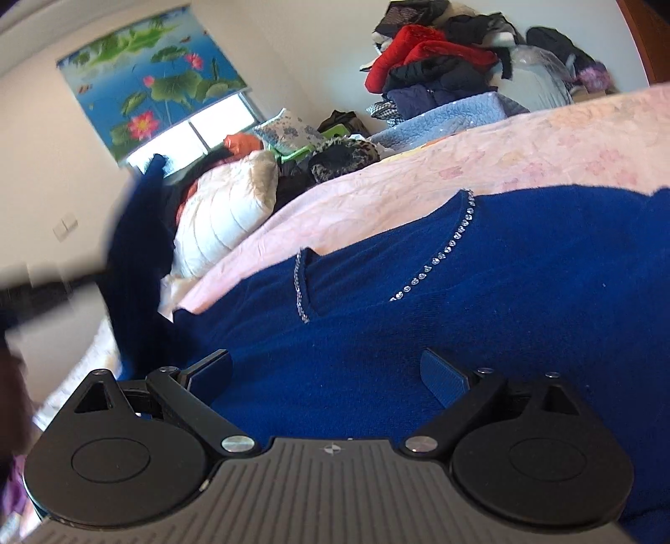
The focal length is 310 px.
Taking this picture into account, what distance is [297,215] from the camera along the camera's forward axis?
48.1cm

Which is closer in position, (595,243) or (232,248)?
(595,243)

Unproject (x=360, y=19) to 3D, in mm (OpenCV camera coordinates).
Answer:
(201, -1863, 1643)

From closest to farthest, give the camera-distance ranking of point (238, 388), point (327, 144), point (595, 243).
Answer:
point (595, 243)
point (238, 388)
point (327, 144)

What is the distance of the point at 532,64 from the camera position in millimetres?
956

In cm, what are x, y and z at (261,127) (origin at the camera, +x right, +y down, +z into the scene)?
(-47.8, -102.8, 189.4)

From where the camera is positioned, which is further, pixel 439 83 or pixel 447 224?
pixel 439 83

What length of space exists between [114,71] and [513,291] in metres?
2.625

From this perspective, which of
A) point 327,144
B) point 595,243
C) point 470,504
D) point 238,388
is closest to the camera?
point 470,504

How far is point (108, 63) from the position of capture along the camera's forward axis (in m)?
1.411

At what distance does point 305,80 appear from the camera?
7.788 feet

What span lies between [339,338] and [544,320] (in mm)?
118

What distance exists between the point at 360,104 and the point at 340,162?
208.2cm

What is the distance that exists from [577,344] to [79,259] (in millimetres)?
2192

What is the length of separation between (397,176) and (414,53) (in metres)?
1.160

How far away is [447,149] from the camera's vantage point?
36.7 centimetres

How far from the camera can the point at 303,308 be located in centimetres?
24.7

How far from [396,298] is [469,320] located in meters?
0.058

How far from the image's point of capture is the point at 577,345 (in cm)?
9.1

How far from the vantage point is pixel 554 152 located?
0.701 ft

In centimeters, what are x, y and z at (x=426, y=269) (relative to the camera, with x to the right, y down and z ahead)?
(6.1, -0.6, 19.5)

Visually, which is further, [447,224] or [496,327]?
[447,224]

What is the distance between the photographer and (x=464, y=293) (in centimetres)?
15.5
